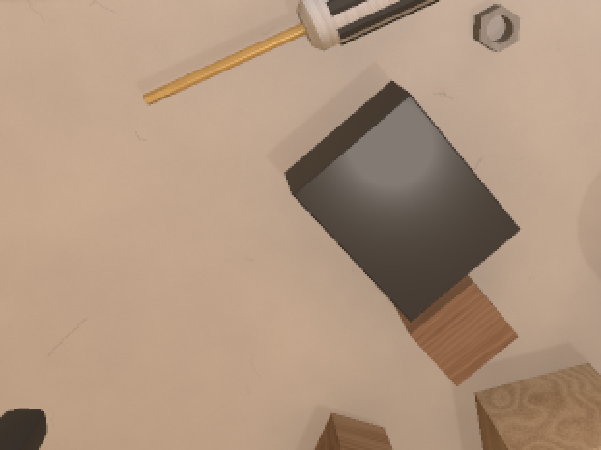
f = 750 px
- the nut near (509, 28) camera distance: 28.9 centimetres.
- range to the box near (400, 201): 28.2 centimetres.
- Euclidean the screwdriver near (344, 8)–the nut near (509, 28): 7.3 centimetres.
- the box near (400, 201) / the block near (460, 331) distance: 6.1 centimetres.
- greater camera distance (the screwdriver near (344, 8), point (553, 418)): Point (553, 418).
